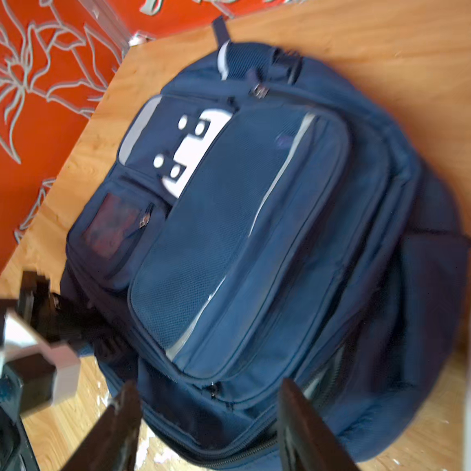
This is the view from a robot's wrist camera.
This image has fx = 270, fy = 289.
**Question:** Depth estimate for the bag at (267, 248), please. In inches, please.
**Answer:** 7.8 inches

